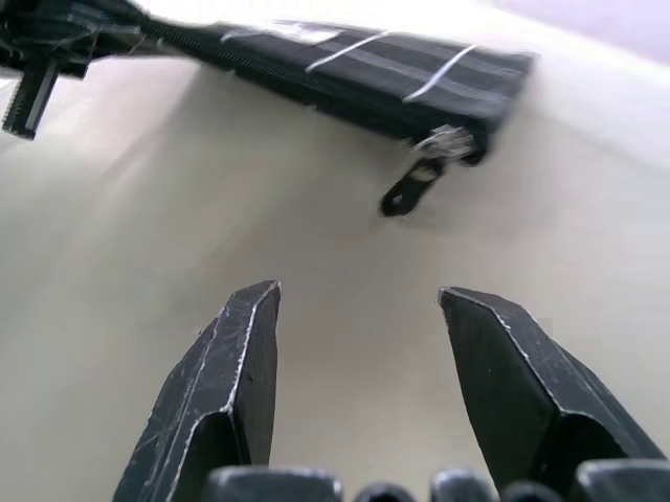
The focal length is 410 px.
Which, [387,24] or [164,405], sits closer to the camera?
[164,405]

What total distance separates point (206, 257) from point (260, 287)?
0.448ft

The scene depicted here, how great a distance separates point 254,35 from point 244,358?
0.600 ft

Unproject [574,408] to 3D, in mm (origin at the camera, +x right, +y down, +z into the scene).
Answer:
(34, 22, 57)

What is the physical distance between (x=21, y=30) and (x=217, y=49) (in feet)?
0.29

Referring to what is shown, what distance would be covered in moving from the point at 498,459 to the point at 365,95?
137mm

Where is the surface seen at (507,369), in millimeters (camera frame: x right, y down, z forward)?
(29, 20, 68)

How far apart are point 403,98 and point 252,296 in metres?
0.11

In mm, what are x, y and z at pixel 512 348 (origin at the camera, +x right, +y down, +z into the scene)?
(30, 16, 67)

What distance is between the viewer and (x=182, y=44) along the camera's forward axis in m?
0.19

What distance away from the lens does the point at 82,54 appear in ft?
0.68

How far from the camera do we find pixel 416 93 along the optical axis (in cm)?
16.2

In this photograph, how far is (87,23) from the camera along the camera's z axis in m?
0.19

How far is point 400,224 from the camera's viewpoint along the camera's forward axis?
0.639 feet

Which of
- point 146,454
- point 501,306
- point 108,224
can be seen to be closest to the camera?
point 146,454

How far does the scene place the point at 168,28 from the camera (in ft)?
0.63

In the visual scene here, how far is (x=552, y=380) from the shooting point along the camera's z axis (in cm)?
6.1

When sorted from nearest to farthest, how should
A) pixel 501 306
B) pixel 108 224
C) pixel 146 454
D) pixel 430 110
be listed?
pixel 146 454
pixel 501 306
pixel 430 110
pixel 108 224

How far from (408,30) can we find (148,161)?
0.607ft

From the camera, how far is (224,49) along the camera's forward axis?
0.620 ft

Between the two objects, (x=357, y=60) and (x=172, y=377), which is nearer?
(x=172, y=377)

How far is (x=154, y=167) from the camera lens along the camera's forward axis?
256 mm

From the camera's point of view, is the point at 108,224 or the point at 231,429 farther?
the point at 108,224
